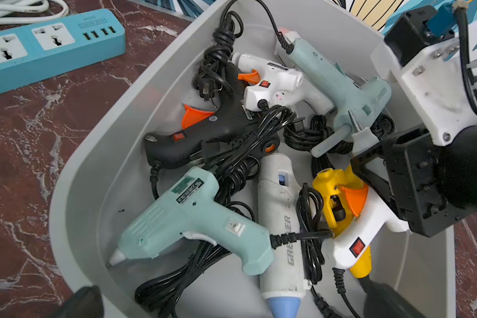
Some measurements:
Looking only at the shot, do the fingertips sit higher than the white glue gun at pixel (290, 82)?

No.

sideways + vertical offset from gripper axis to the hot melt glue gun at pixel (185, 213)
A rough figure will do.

4 centimetres left; 8 centimetres down.

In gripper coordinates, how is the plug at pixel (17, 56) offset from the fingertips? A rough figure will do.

23 centimetres left; 3 centimetres up; 23 centimetres forward.

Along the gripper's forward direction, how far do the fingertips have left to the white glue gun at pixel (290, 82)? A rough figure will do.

About 29 centimetres.

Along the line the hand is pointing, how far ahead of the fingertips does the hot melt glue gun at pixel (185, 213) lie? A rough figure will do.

About 13 centimetres.

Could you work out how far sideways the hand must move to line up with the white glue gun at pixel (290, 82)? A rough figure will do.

7 centimetres right.

